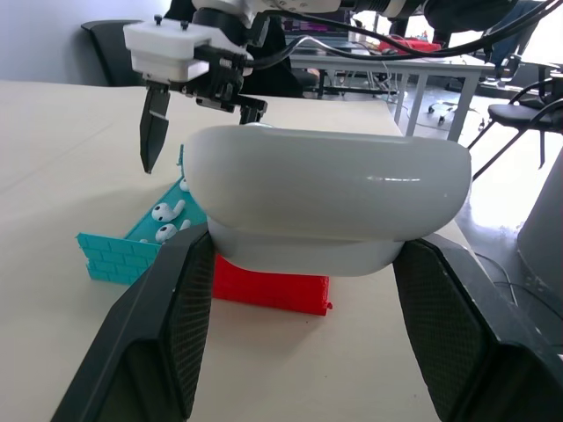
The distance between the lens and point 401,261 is 8.9 cm.
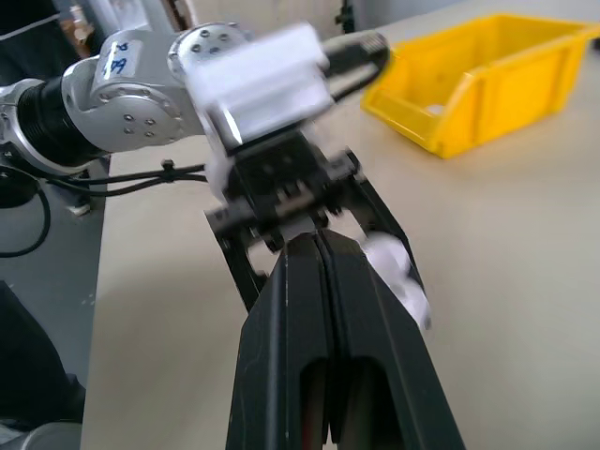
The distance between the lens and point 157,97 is 21.8 cm.
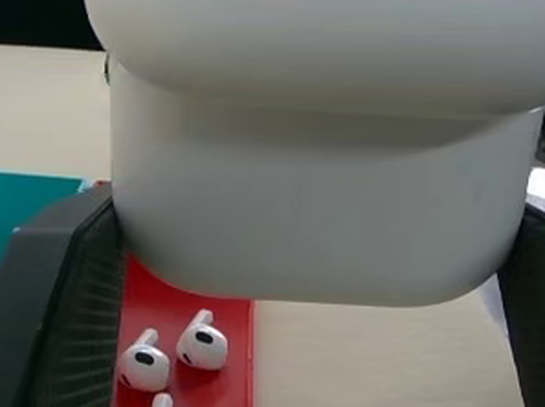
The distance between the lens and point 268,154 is 8.1 cm.
